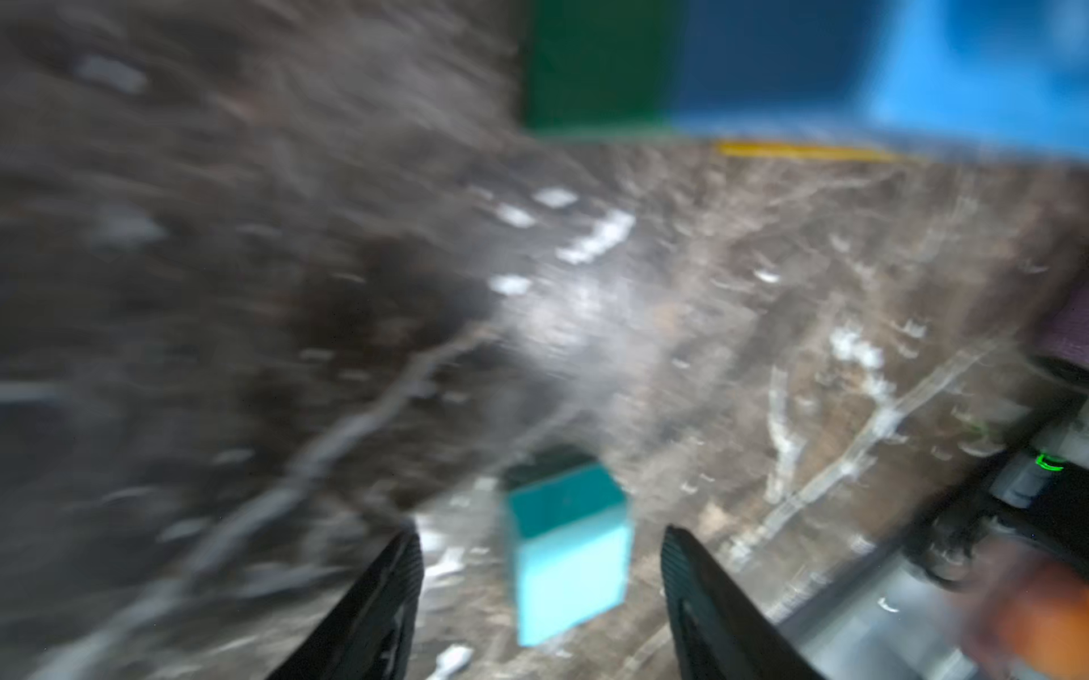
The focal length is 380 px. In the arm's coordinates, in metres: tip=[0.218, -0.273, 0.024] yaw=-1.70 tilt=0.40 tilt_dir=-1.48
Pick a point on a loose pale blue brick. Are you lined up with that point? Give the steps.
Loose pale blue brick: at (568, 554)
Where the gripper would land: (535, 545)
Offset right in the picture ≈ 0.006 m
Offset up in the picture ≈ 0.003 m
Picture right, in the arm's axes = (cos(yaw), sin(yaw)) = (cos(-1.70), sin(-1.70)) = (-0.129, -0.992)
Picture up, in the arm's axes = (-sin(yaw), cos(yaw)) = (0.992, -0.129)
Move = offset right * picture right + offset up * picture up = 0.006 * (-0.129, -0.992) + 0.003 * (0.992, -0.129) = (0.002, -0.006) m
New position = tip + move = (0.218, -0.273) + (0.002, -0.006) = (0.220, -0.279) m
Distance to move = sqrt(0.002^2 + (-0.006)^2) = 0.006 m
Lined up (within 0.02 m)? 0.006 < 0.02, so yes
